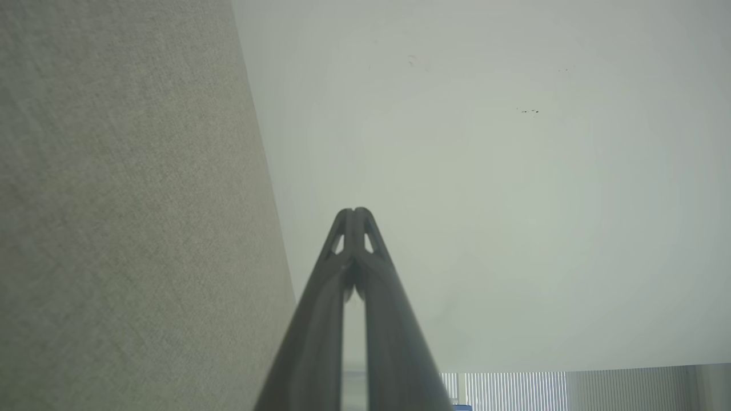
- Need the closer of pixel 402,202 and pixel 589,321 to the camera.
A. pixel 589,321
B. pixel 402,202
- B
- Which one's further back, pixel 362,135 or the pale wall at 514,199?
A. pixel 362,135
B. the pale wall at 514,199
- B
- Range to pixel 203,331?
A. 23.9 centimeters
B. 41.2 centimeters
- A
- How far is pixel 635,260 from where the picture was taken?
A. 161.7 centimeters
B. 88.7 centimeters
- B
